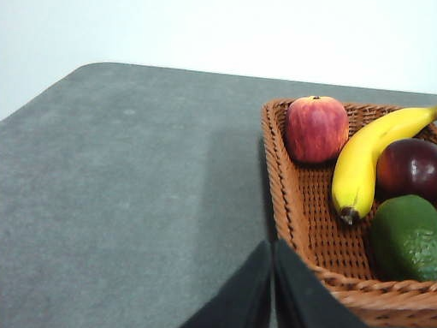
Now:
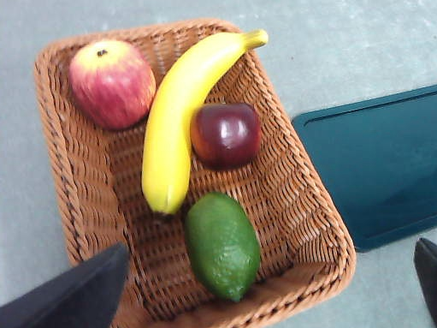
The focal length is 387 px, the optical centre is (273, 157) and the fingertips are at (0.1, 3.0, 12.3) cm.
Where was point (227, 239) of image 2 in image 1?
[425, 222]
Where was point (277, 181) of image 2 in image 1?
out of view
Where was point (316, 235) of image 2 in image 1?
out of view
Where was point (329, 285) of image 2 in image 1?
out of view
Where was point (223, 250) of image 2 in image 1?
[422, 231]
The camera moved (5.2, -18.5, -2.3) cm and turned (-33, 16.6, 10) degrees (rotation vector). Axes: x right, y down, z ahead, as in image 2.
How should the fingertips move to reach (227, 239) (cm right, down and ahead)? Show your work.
Same point in image 1: (425, 222)
Lens distortion: small
Corrected for the turn = (425, 222) rotated by (33, -16.6, -10) degrees = (300, -27)
Parallax in y = -27 - 239 = -266 px
Pixels from centre = -27 - 157 = -184 px
Depth = (focal length * move down - pixels from centre * move ahead) / parallax = (387 * (-18.5) - (-184) * (-2.3)) / (-266) = (-7159.5 - 423.2) / (-266) = -7582.7 / (-266) = 28.5 cm
Right of the camera = (x - centre x) * depth / focal length = (227 - 273) * 28.5 / 387 = -3.4 cm
Down from the camera = (y - centre y) * depth / focal length = (239 - 157) * 28.5 / 387 = 6.0 cm
Offset = (right, down, depth) - fingertips = (-3.4, 6.0, 28.5) - (0.1, 3.0, 12.3) = (-3.5, 3.0, 16.2) cm
Between the fingers? no
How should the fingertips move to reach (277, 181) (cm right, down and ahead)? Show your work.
Same point in image 1: out of view, so can't triangulate
Depth by eye ≈ 35.4 cm
Right of the camera = (x - centre x) * depth / focal length = (277 - 273) * 35.4 / 387 = 0.4 cm
Down from the camera = (y - centre y) * depth / focal length = (181 - 157) * 35.4 / 387 = 2.2 cm
Offset = (right, down, depth) - fingertips = (0.4, 2.2, 35.4) - (0.1, 3.0, 12.3) = (0.3, -0.8, 23.1) cm
Between the fingers? no
